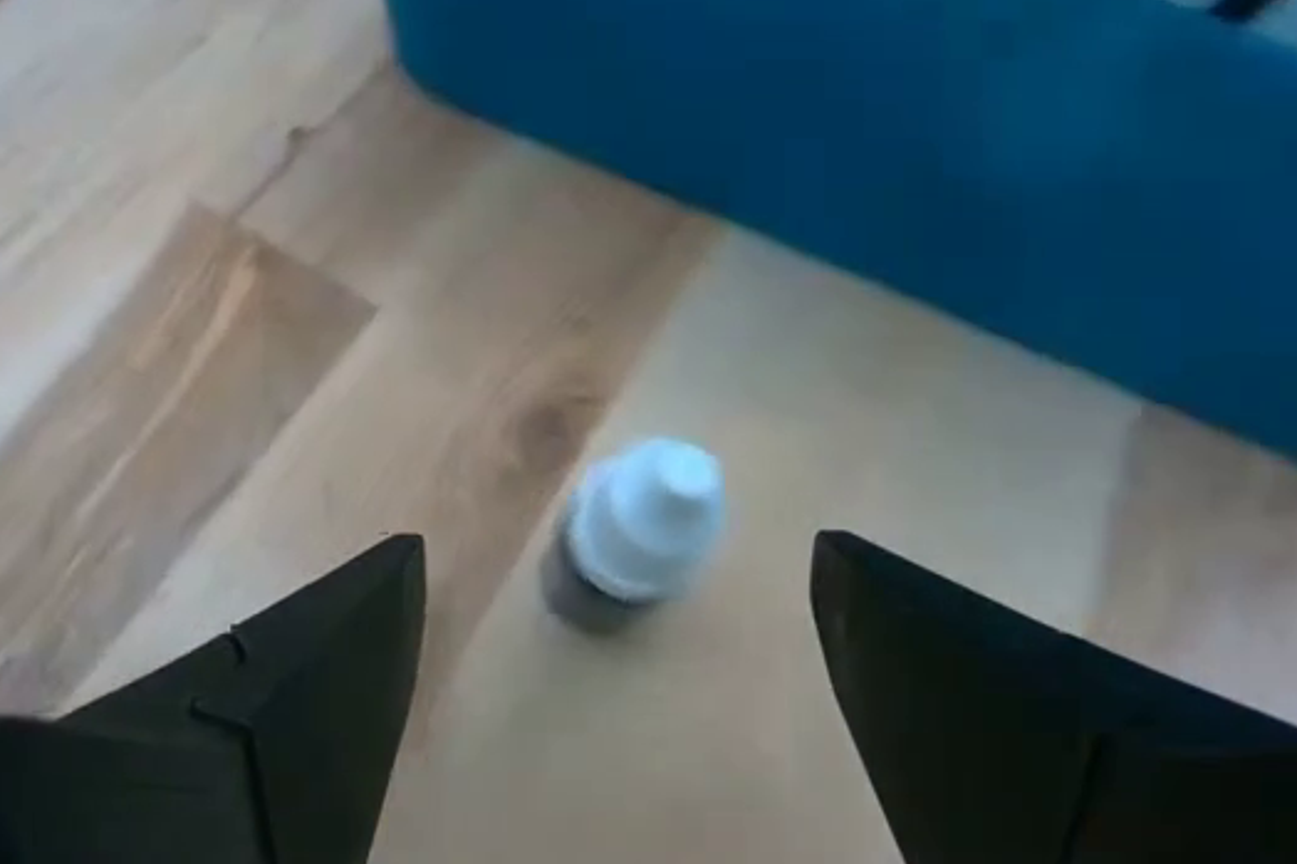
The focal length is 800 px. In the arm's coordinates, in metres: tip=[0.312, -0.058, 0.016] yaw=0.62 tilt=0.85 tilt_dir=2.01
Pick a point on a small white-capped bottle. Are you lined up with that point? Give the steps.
Small white-capped bottle: at (637, 531)
Spot straight below the gripper: (626, 574)
Offset right in the image ≈ -0.005 m
Offset up in the image ≈ -0.002 m
Image right, in the arm's axes = (cos(yaw), sin(yaw)) = (cos(0.62), sin(0.62)) = (0.814, 0.581)
Image up, in the arm's axes = (-sin(yaw), cos(yaw)) = (-0.581, 0.814)
Move = offset right × image right + offset up × image up = -0.005 × (0.814, 0.581) + (-0.002) × (-0.581, 0.814) = (-0.003, -0.005) m
New position = tip + move = (0.312, -0.058) + (-0.003, -0.005) = (0.309, -0.063) m
Distance to move = √((-0.003)² + (-0.005)²) = 0.006 m
Lined up (within 0.02 m)? 0.006 < 0.02, so yes
